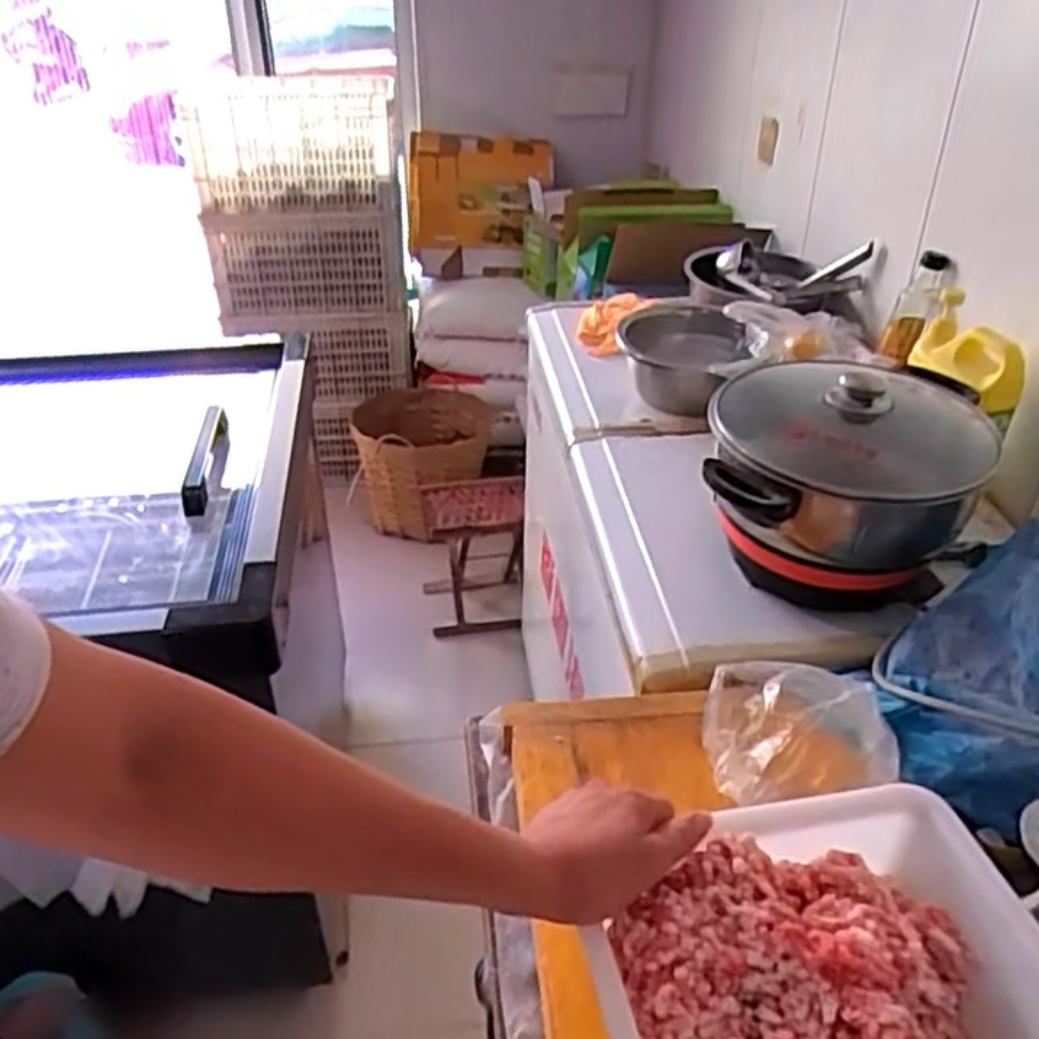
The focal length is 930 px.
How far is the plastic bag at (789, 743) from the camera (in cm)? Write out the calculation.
Edge pixels: (702, 738), (896, 739)
Real size ≈ 16.9 cm
Size in pixels = √((896 - 702)² + (739 - 738)²) = 194 px
Distance = focal length · real size / size in pixels = 930 · 16.9 / 194 = 81.0 cm
